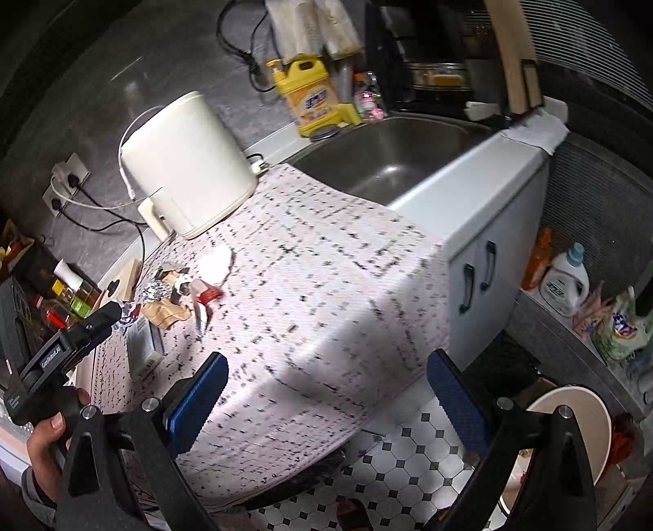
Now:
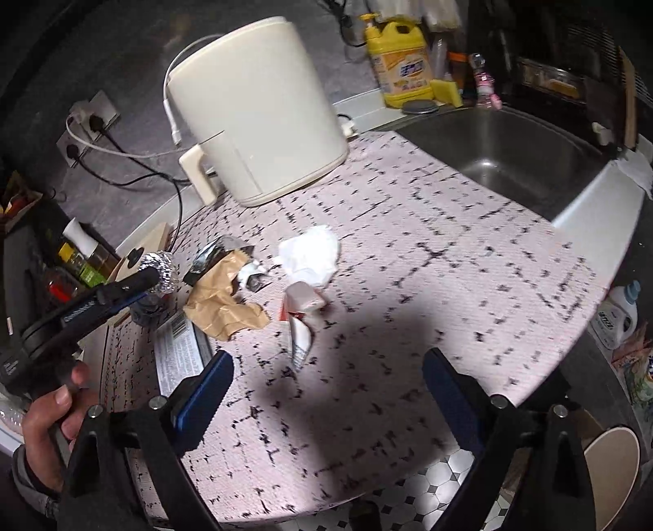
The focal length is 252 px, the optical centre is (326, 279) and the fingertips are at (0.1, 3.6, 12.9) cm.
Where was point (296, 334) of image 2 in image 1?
[200, 312]
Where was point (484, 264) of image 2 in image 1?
[317, 249]
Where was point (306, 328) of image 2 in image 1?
[207, 309]
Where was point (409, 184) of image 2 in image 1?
[286, 204]
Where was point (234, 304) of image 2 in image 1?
[170, 304]
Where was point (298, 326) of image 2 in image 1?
[201, 308]
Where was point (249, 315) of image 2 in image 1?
[179, 311]
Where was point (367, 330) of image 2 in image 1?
[239, 305]
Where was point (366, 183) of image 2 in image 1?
[260, 209]
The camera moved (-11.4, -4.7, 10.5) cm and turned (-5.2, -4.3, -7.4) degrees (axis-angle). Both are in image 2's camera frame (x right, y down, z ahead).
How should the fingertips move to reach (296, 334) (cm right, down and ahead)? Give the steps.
Same point in image 1: (200, 312)
Lens distortion: too large to triangulate
Estimated depth ≈ 19.0 cm
Right of the camera = (x - centre x) * depth / focal length = (296 - 326) * 19.0 / 252 = -2.3 cm
Down from the camera = (y - centre y) * depth / focal length = (334 - 279) * 19.0 / 252 = 4.1 cm
From the fingertips = (right, down, depth) - fingertips = (-2.3, 4.1, 19.0) - (0.1, 3.6, 12.9) = (-2.4, 0.5, 6.1) cm
Between the fingers? no
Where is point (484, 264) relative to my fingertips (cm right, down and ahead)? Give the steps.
Same point in image 1: (317, 249)
Lens distortion: too large to triangulate
Estimated depth ≈ 18.0 cm
Right of the camera ≈ 13.2 cm
Down from the camera ≈ -1.3 cm
From the fingertips = (right, down, depth) - fingertips = (13.2, -1.3, 18.0) - (0.1, 3.6, 12.9) = (13.1, -4.9, 5.1) cm
Between the fingers? no
